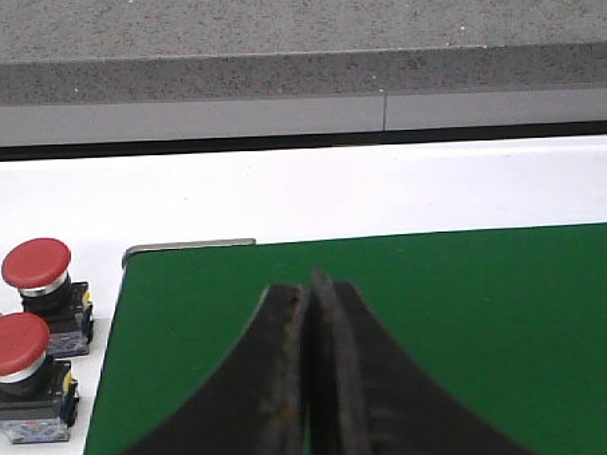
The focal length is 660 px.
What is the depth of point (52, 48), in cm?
53.9
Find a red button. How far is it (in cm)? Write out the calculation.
Pixel: (38, 261)
Edges: (3, 263), (69, 263)
Size in pixels = 69 − 3 = 66 px
Physical size ≈ 3.7 cm
Depth = focal length × physical size ÷ size in pixels = 660 × 3.7 ÷ 66 = 37.0 cm
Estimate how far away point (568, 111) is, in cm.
58.1
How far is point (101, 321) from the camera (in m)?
0.441
